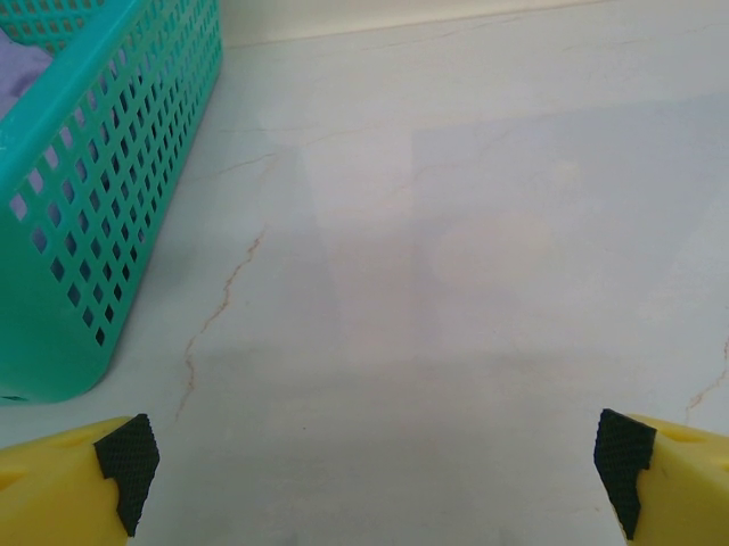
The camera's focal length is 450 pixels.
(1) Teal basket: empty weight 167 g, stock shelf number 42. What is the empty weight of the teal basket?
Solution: The teal basket weighs 167 g when empty.
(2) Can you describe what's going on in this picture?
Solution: A teal plastic basket with some pale purple fabric inside stands at the left on a pale, glossy surface with thin brown veins. Two yellow gripper fingers with dark textured pads reach in from the lower corners, and the surface between them is empty.
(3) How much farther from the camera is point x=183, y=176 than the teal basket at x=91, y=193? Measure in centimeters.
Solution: It's 10.3 cm deeper.
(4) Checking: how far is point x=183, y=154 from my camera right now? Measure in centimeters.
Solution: Point x=183, y=154 sits about 26.0 cm away.
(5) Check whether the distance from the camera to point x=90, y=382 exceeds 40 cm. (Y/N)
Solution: N
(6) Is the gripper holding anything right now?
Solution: No, the gripper is open and isn't holding anything.
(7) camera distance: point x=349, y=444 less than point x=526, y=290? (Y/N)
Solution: Y
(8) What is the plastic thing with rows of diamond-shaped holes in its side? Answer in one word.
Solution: Basket
